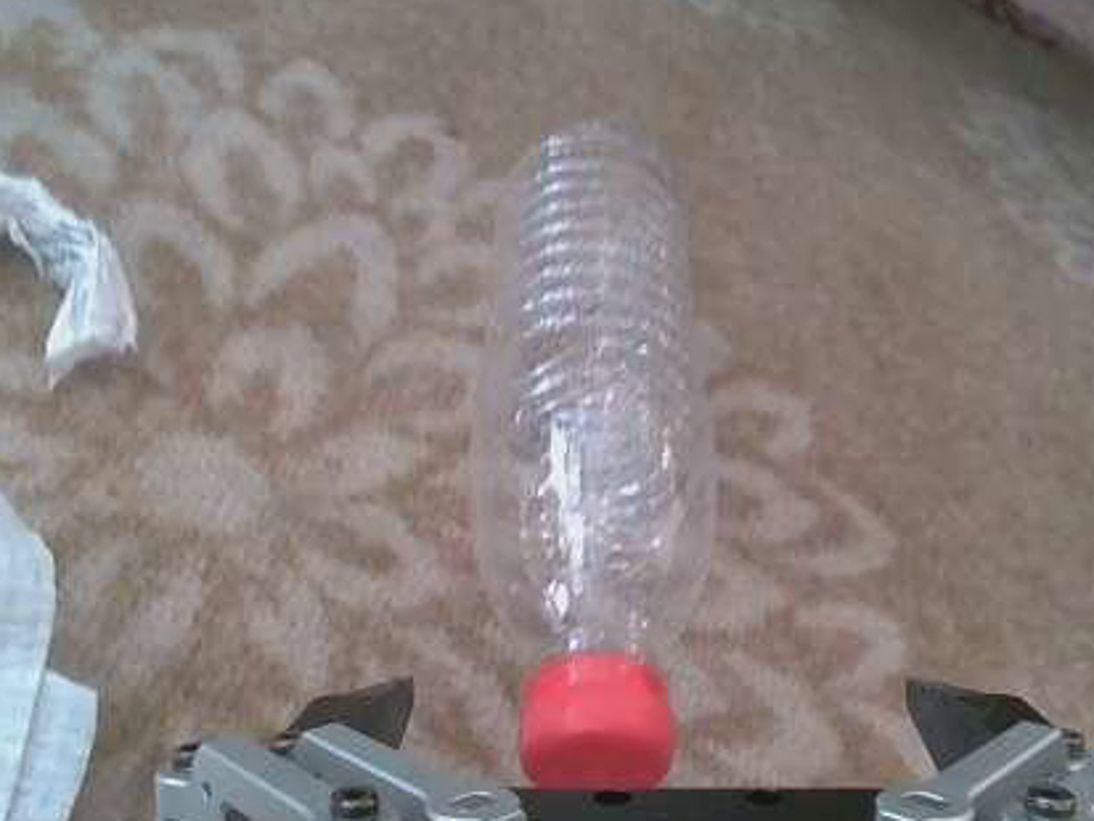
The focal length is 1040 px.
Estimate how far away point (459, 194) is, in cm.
38.6
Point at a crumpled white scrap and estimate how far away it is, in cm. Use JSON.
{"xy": [19, 234], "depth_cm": 26.2}
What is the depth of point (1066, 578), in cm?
40.0
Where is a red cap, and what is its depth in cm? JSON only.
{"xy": [597, 719], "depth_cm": 20.4}
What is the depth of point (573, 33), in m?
0.541
